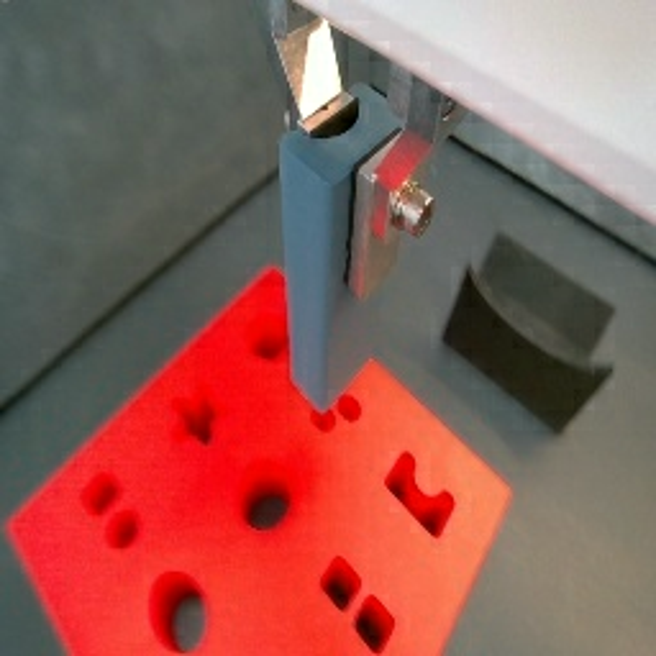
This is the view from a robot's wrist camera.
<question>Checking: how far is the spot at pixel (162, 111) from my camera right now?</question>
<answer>Around 40.0 centimeters</answer>
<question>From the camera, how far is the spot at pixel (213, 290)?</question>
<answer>Around 39.9 centimeters</answer>
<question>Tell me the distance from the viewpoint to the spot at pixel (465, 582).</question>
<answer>Around 23.9 centimeters</answer>
